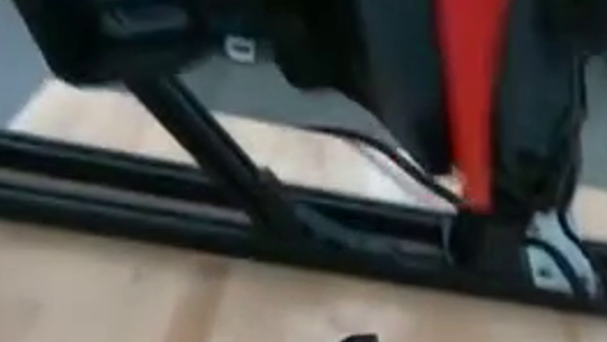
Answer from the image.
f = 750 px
### What depth does the camera see point (x=102, y=250) at (metres)?
0.513 m.

### Measure point (x=368, y=296) to point (x=321, y=142), straight line. Give it in metres.
0.183 m.

### Depth estimate for point (x=321, y=142), please. Give it in metres.
0.650 m.

### For point (x=342, y=183) and point (x=218, y=324), which is farther from the camera?
Point (x=342, y=183).

### Estimate the real-world distance between point (x=102, y=250) and point (x=342, y=183). Give it in metres.
0.182 m.

